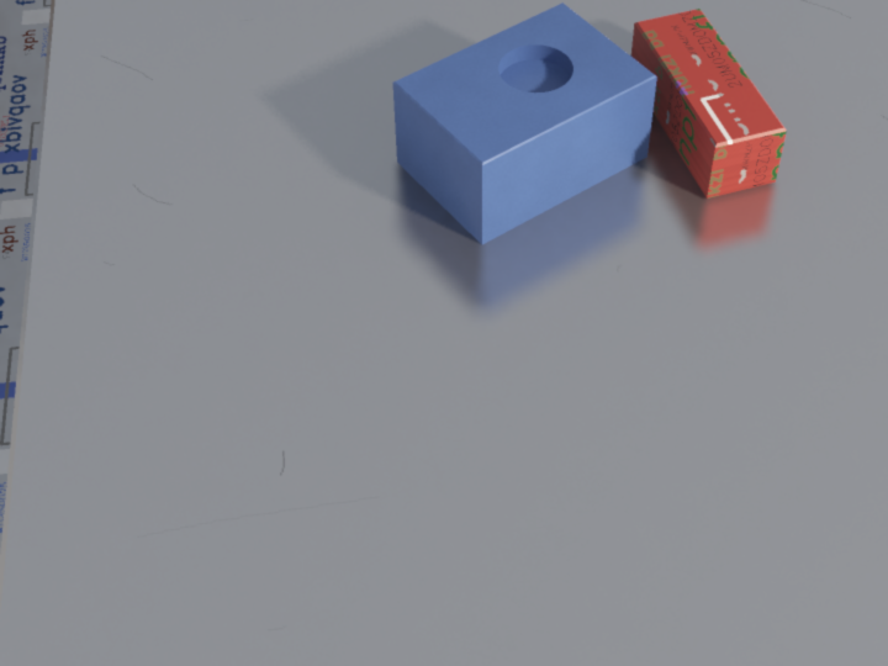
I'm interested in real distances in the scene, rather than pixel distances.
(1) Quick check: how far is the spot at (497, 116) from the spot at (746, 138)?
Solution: 7.8 cm.
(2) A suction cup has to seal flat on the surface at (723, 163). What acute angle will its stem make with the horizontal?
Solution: 0 degrees.
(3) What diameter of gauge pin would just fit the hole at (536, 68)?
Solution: 2.4 cm.
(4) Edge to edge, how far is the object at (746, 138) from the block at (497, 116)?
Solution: 1.0 cm.
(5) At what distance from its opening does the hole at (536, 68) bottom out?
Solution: 0.6 cm.
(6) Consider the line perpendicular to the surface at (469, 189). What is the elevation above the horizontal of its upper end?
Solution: 0 degrees.
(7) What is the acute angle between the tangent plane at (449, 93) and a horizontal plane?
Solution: 0 degrees.
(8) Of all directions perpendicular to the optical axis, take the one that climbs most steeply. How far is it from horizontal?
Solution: 41 degrees.
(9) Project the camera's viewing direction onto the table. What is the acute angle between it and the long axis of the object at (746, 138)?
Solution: 17 degrees.
